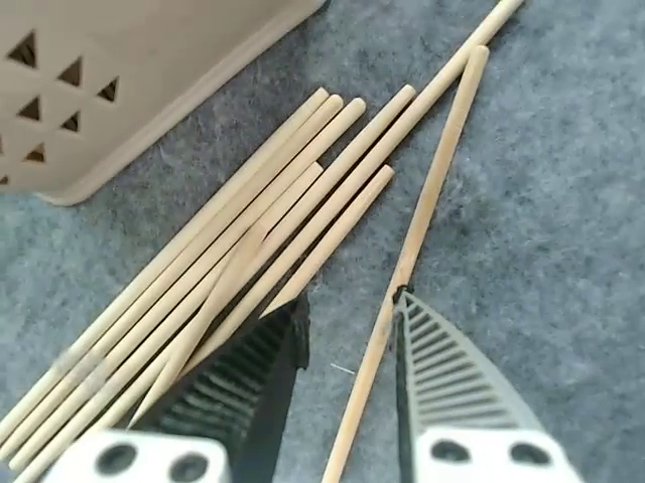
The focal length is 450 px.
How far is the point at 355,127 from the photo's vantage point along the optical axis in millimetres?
158

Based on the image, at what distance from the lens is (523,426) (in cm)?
8.0

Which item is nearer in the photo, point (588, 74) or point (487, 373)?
point (487, 373)

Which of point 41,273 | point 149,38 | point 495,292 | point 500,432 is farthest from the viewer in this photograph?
point 41,273

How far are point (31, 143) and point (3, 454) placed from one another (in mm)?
127

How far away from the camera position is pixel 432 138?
153mm

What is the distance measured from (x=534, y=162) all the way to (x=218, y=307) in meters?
0.12

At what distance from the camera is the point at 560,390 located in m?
0.14

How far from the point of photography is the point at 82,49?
11.7 centimetres

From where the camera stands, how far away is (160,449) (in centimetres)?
7.4

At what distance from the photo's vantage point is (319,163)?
0.16 meters

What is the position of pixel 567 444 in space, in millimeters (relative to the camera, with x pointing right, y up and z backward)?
(77, -64, -144)

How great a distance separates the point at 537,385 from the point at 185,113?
152 millimetres

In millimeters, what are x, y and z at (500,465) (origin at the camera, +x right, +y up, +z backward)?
(28, -35, -72)

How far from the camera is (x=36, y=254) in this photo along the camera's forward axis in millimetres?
181

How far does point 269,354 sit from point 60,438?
0.12 m

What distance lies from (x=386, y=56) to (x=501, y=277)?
8.4cm

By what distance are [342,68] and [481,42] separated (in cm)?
4.6

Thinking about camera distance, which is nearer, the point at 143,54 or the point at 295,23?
the point at 143,54

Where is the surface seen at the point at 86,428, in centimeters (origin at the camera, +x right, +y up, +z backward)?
(-8.9, -7.1, -17.3)

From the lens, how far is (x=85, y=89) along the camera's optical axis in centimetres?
12.9

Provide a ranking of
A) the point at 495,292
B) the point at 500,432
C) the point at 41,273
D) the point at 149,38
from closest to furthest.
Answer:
the point at 500,432 < the point at 149,38 < the point at 495,292 < the point at 41,273

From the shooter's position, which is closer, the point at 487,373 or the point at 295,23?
the point at 487,373
